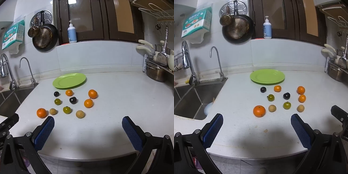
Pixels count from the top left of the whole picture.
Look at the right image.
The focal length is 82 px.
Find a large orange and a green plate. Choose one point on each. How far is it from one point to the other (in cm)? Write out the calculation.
Large orange: at (259, 111), depth ≈ 25.9 cm
Green plate: at (267, 76), depth ≈ 52.8 cm
Difference across the image ≈ 17.1 cm
Depth difference = 52.8 − 25.9 = 26.9 cm
Straight-line distance = √(difference across the image² + depth difference²) = √(17.1² + 26.9²) = 31.9 cm
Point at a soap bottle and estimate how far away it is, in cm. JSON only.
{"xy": [267, 28], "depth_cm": 46.0}
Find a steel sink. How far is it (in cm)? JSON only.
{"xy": [191, 99], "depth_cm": 51.4}
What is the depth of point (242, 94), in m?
0.40
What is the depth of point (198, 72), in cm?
61.8
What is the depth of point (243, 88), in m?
0.44
